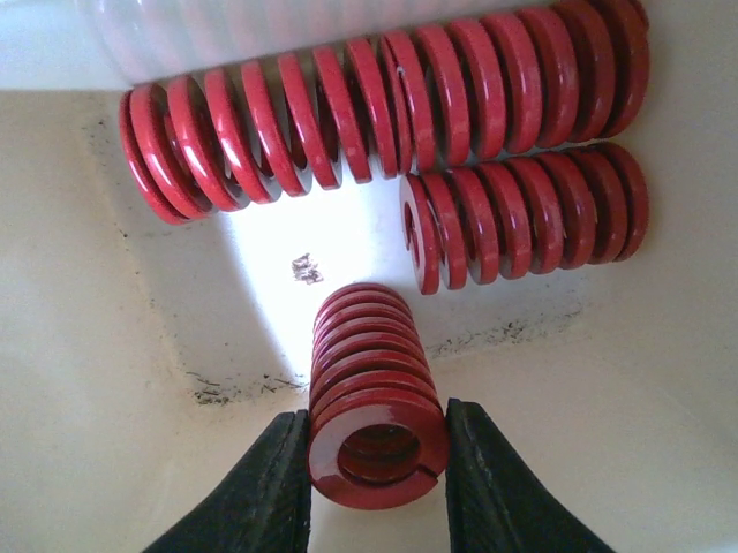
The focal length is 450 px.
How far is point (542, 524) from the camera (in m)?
0.05
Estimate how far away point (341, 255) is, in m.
0.12
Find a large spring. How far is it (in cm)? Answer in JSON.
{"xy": [381, 110], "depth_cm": 8.7}
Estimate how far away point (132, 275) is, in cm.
11.9
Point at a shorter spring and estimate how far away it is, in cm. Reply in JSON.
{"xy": [524, 219], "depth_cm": 9.7}
